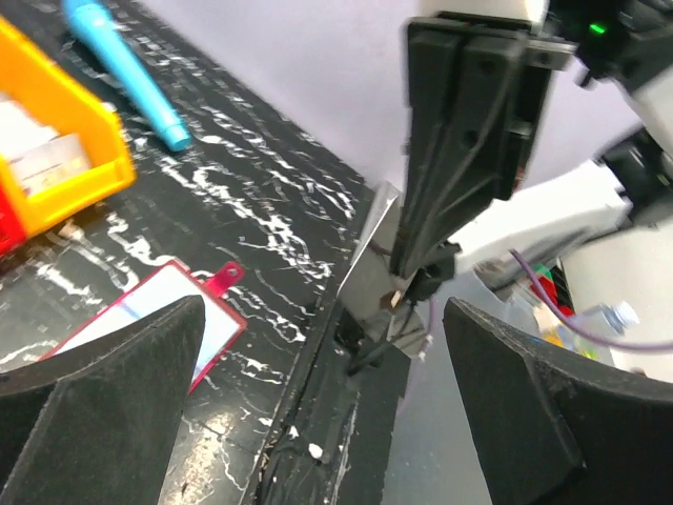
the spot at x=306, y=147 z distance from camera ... 70 centimetres
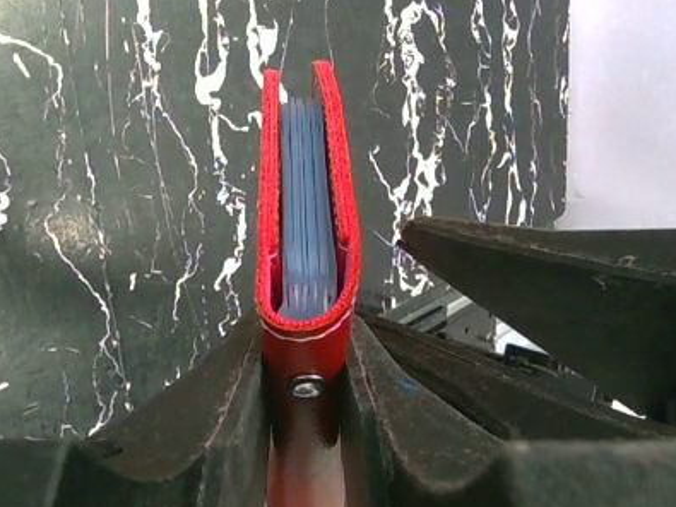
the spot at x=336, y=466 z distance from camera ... 14 centimetres
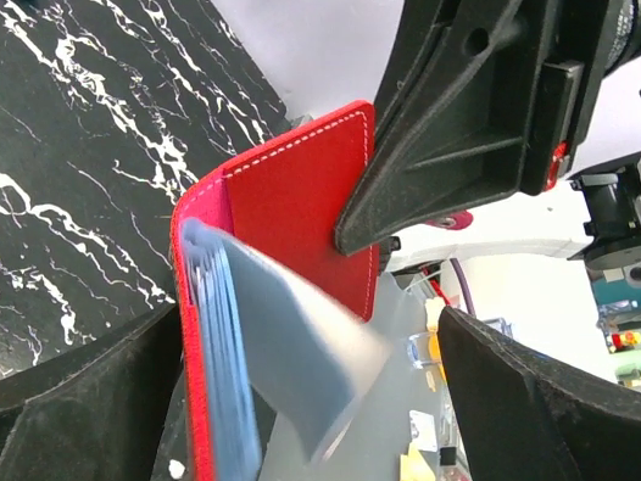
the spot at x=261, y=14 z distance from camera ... 61 centimetres
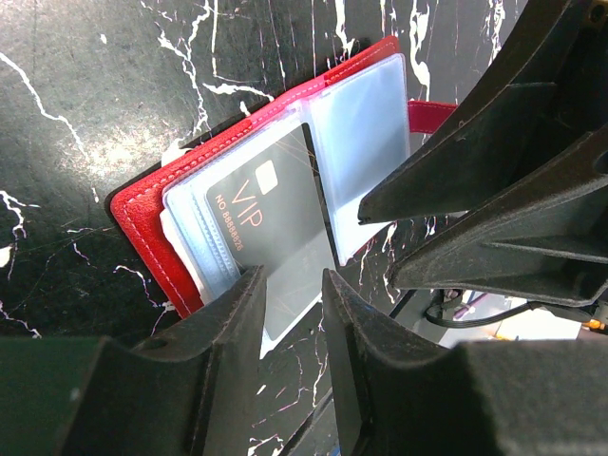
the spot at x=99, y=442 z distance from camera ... 3 centimetres
